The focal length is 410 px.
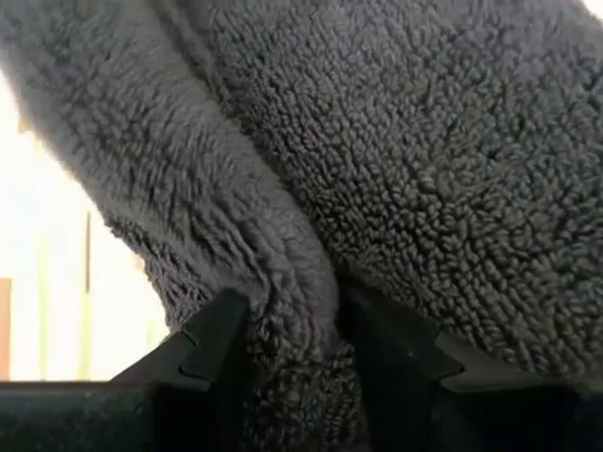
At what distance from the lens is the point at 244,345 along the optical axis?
3.16 inches

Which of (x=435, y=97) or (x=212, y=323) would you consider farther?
(x=435, y=97)

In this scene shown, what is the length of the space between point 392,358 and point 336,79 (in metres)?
0.074

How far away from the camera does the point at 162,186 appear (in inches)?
3.89

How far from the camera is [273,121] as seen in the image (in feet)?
0.381

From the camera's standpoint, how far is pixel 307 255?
0.094 metres

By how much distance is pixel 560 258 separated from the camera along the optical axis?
0.094 metres

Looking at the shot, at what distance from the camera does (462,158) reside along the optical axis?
0.337 feet

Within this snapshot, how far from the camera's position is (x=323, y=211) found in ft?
0.364

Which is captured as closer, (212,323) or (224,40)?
(212,323)

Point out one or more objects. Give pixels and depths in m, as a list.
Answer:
- towel (294, 295): 0.091 m

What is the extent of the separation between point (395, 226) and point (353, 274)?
0.016 meters

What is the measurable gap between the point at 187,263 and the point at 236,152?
30 millimetres

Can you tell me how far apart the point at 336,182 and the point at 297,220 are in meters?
0.019

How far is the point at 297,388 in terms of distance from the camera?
90 millimetres

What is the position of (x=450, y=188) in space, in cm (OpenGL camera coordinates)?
(3.6, 0.9, -10.2)

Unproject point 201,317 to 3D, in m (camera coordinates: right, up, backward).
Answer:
(-0.019, -0.017, -0.076)
